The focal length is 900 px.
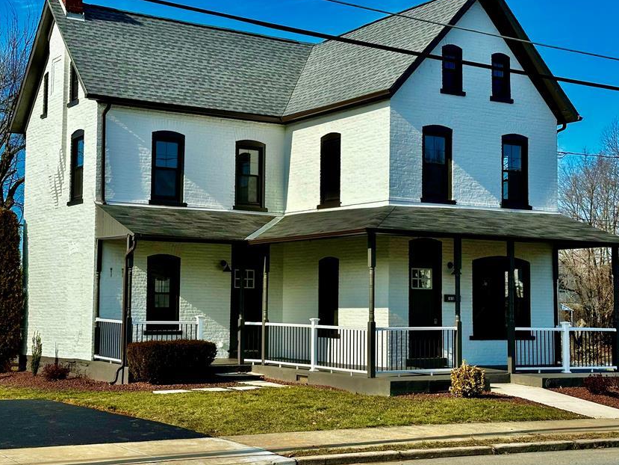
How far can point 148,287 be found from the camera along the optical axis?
922 inches

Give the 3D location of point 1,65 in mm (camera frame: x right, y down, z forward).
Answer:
(-11998, -6509, 34882)

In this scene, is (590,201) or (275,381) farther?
(590,201)

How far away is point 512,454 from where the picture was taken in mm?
13853

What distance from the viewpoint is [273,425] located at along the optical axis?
1541 centimetres

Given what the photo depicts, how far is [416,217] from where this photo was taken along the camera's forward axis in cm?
2181

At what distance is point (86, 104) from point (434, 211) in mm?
9741

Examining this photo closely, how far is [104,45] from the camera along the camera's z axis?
25236 mm

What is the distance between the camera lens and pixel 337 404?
57.8ft

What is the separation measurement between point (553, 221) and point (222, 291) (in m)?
9.09

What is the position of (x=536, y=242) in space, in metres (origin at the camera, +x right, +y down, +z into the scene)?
(5.92, 0.26, 23.57)

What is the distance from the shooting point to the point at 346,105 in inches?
930

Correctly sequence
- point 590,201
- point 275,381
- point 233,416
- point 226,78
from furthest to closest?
1. point 590,201
2. point 226,78
3. point 275,381
4. point 233,416

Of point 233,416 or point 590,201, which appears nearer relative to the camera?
point 233,416

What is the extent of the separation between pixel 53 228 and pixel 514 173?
1310 centimetres

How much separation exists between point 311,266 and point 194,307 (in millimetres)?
3326

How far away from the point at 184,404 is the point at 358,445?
15.2ft

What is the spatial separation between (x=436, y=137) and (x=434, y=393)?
716 cm

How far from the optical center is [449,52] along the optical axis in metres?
24.0

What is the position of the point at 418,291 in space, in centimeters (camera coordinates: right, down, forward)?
(272, 148, 2251)

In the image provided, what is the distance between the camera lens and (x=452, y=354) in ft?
72.2

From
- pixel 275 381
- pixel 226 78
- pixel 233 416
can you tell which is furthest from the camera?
pixel 226 78
